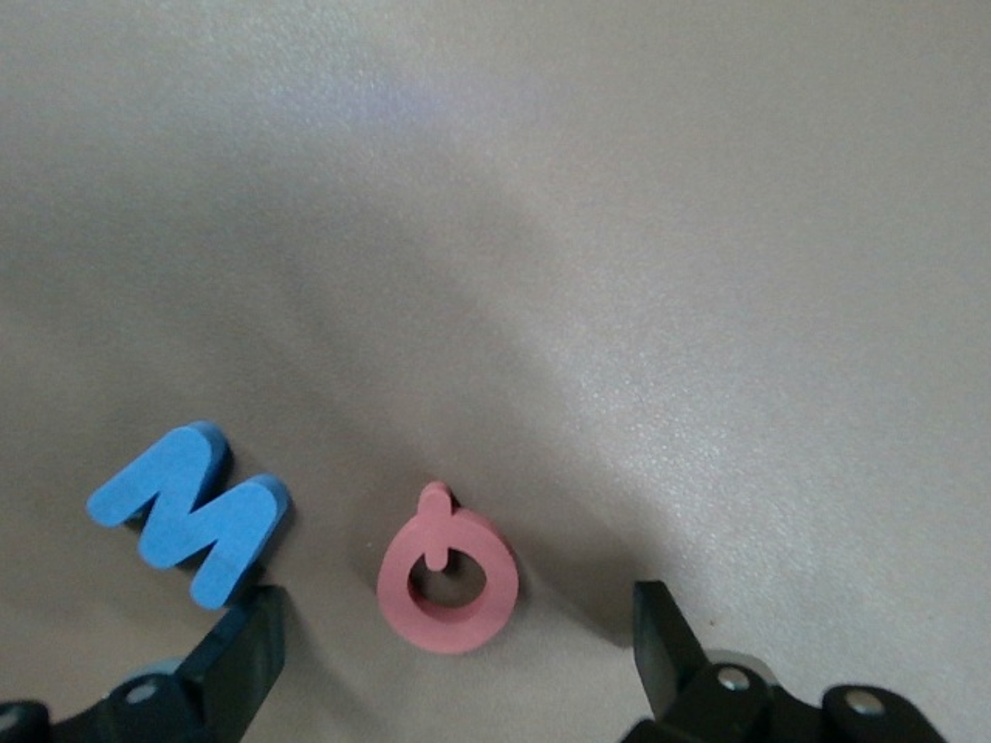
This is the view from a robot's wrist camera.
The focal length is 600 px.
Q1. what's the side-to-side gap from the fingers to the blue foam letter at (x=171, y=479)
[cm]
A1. left 6.4 centimeters

